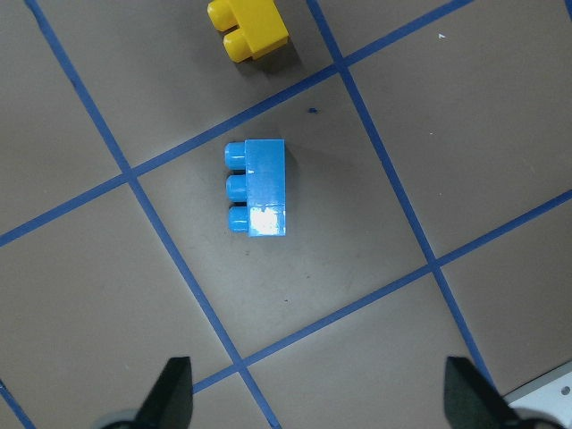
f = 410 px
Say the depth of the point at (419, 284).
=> 45.9 cm.
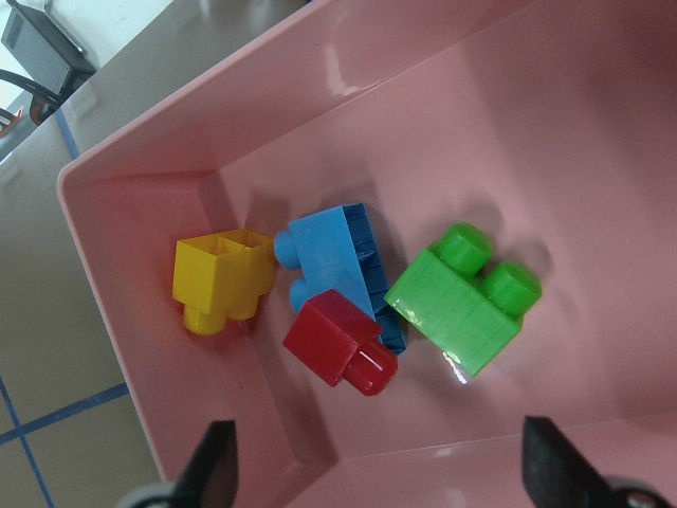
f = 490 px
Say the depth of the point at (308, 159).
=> 31.5 cm.
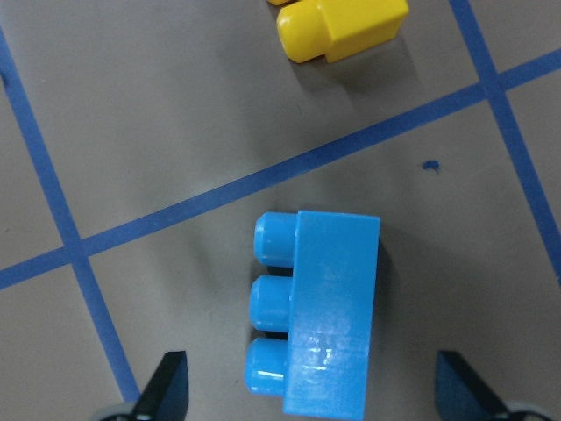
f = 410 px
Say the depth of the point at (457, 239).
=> 21.5 cm.
